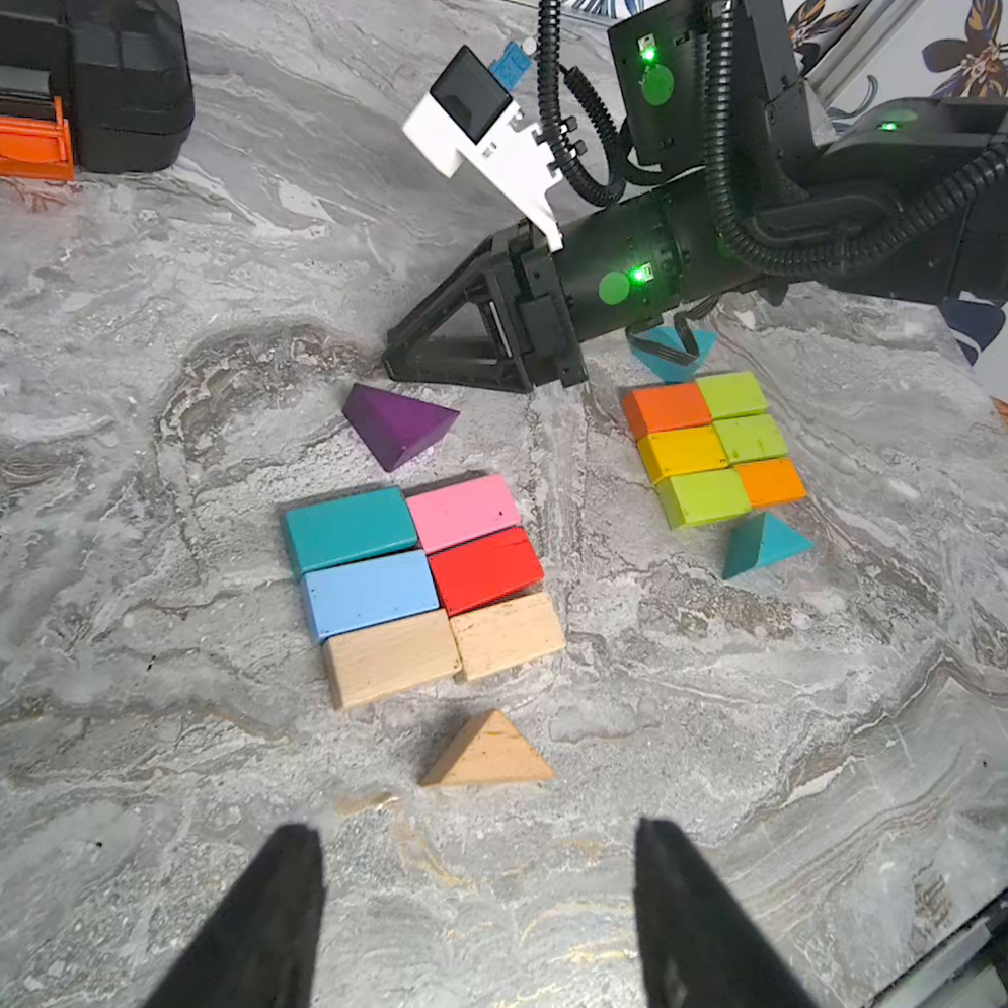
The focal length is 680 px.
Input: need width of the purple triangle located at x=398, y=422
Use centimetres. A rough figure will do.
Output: Looks like 5 cm.
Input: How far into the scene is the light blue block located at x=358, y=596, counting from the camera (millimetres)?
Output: Maybe 315 mm.
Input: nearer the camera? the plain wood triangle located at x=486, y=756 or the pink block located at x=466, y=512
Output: The plain wood triangle, it seems.
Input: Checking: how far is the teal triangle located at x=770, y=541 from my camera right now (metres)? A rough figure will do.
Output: About 0.42 m.
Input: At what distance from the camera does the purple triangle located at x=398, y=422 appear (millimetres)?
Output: Approximately 363 mm.
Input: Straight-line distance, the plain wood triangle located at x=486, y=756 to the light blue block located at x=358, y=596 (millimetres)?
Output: roughly 90 mm
